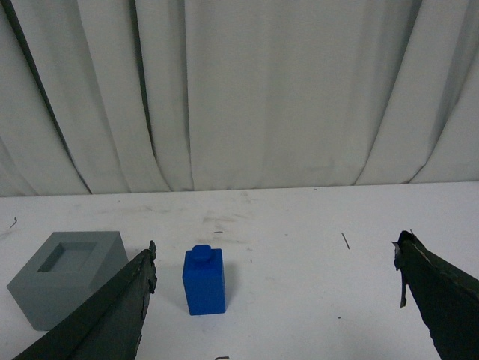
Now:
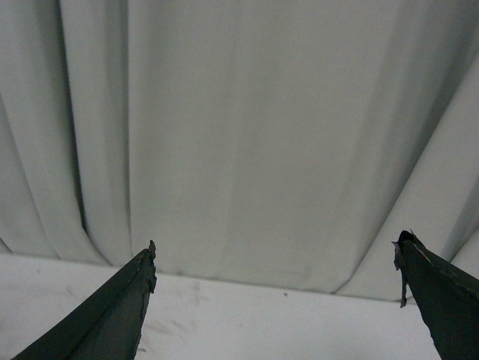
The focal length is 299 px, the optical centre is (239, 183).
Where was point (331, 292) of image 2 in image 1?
[351, 184]
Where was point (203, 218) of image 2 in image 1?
[247, 129]
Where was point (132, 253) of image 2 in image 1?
[190, 174]
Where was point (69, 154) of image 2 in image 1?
[141, 89]
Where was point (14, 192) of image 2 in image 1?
[95, 134]
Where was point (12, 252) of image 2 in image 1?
[91, 192]
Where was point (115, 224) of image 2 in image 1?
[178, 147]
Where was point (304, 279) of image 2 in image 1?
[329, 173]
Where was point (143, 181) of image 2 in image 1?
[199, 103]
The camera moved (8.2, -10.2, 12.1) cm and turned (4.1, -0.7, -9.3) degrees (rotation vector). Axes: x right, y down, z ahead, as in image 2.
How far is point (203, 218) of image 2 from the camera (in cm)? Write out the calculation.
Match in image 1: (247, 129)
Lens distortion: small
With the camera's turn undone = (247, 129) rotated by (-4.1, 0.7, 9.3) degrees = (257, 153)
Disparity in y = 153 - 218 = -65 px
Pixels from centre = 153 - 183 = -30 px
Depth = (focal length · move down - pixels from centre · move ahead) / disparity = (299 · (-10.2) - (-30) · 12.1) / (-65) = (-3049.8 - (-363)) / (-65) = -2686.8 / (-65) = 41.3 cm
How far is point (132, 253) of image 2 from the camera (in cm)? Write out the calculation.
Match in image 1: (190, 174)
Lens distortion: small
With the camera's turn undone = (190, 174) rotated by (-4.1, 0.7, 9.3) degrees = (194, 188)
Disparity in y = 188 - 253 = -65 px
Pixels from centre = 188 - 183 = 5 px
Depth = (focal length · move down - pixels from centre · move ahead) / disparity = (299 · (-10.2) - 5 · 12.1) / (-65) = (-3049.8 - 60.5) / (-65) = -3110.3 / (-65) = 47.9 cm
